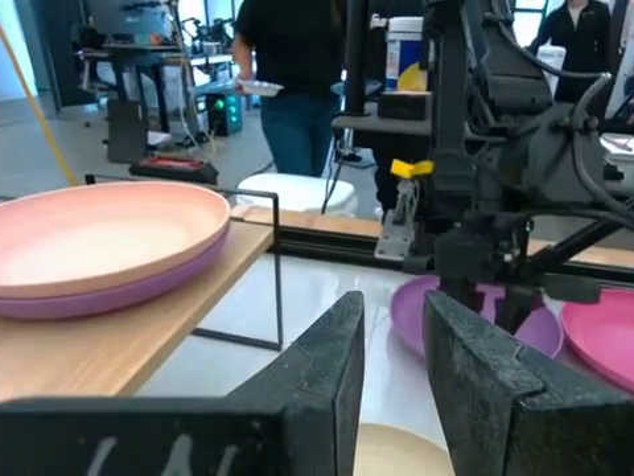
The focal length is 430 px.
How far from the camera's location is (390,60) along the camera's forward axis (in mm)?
1054

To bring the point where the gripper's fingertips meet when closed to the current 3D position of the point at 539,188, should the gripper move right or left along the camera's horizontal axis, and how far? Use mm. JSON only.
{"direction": "right", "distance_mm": 153}

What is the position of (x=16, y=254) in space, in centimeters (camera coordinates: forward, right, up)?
(32.9, -21.8, -1.2)

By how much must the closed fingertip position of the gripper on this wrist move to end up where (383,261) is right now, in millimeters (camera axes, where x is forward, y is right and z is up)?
(518, 79, -14)

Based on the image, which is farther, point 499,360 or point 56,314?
point 56,314

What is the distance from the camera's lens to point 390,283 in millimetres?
590

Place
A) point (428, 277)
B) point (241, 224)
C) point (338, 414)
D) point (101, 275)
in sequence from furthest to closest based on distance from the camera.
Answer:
1. point (428, 277)
2. point (241, 224)
3. point (101, 275)
4. point (338, 414)

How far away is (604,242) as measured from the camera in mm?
710

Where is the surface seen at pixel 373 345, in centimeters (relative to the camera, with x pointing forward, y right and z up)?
(47.6, 6.4, -12.1)

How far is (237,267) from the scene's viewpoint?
1.136 ft

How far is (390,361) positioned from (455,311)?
1.263ft

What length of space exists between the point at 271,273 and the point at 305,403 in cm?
56.4

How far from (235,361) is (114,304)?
20.6 centimetres

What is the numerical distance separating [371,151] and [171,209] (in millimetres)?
650

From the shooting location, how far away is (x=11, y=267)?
12.42 inches

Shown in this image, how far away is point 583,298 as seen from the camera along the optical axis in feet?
1.108

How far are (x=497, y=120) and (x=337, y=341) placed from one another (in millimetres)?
356

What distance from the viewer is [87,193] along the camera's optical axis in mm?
387

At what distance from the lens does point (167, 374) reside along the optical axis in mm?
439

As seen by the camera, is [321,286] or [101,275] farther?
[321,286]

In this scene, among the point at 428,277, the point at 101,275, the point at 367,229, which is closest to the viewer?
the point at 101,275

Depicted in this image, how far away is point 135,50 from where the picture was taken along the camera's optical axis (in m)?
3.710

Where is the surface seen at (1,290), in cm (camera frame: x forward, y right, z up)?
(24.9, -17.2, -2.9)

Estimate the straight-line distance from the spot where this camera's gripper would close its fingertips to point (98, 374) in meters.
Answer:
0.201

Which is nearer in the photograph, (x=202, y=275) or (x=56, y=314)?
(x=56, y=314)

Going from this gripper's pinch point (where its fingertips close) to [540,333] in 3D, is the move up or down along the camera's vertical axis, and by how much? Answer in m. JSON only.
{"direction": "down", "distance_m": 0.089}

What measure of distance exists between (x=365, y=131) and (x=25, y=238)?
0.714m
